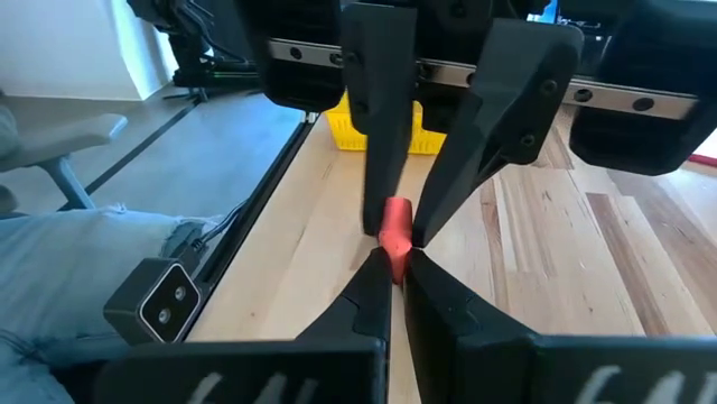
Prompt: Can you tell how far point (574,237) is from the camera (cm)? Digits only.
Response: 31.5

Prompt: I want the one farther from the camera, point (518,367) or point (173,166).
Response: point (173,166)

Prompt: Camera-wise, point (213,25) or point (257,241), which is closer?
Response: point (257,241)

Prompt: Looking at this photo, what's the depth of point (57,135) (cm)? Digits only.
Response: 61.8

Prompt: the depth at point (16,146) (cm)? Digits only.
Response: 59.4

